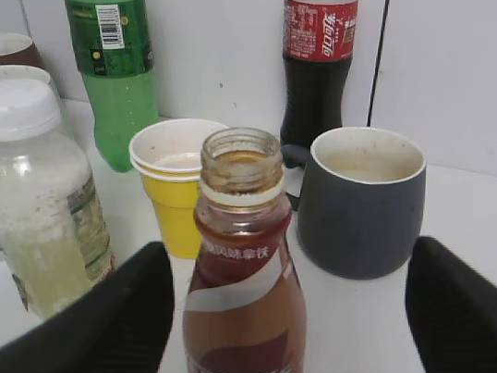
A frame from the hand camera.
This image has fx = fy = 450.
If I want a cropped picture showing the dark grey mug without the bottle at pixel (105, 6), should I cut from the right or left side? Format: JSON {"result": "left"}
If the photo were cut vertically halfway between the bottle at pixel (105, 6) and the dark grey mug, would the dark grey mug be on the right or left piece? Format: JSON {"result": "right"}
